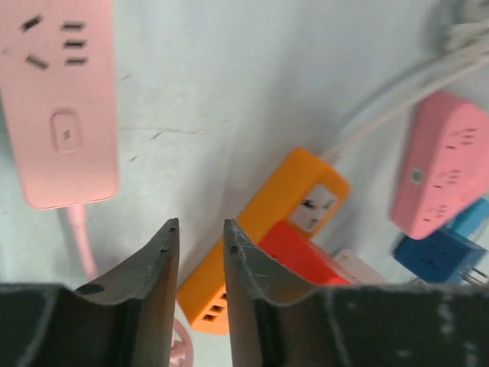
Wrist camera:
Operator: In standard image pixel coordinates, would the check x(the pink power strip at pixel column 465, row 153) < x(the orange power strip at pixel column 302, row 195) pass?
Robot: No
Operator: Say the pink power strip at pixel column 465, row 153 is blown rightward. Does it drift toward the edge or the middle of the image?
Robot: The edge
